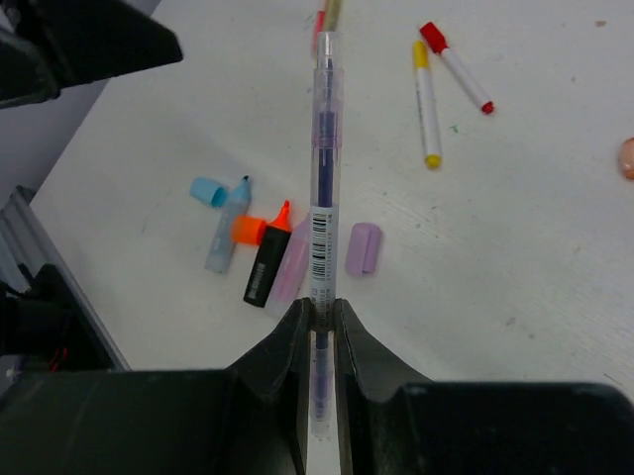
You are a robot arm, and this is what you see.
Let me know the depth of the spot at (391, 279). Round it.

12 inches

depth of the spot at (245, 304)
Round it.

14 inches

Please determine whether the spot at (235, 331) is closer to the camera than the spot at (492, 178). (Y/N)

N

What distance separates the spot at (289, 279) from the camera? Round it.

13 inches

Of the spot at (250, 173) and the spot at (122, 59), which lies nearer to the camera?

the spot at (122, 59)

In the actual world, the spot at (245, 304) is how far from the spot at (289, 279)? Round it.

2 inches

